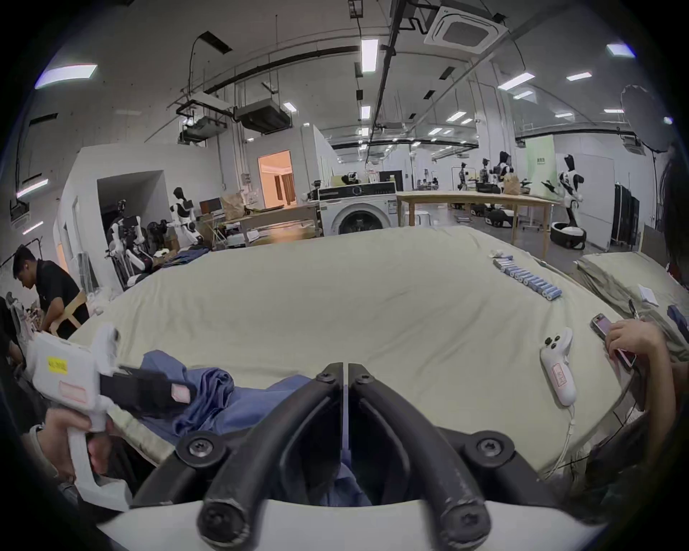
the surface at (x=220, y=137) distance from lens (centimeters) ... 457.5
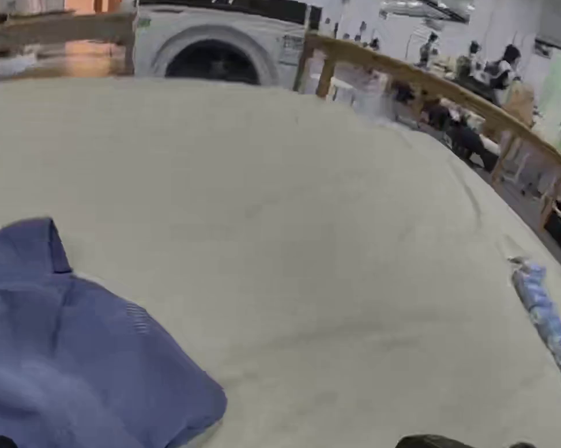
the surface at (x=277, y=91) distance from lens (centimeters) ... 74.3
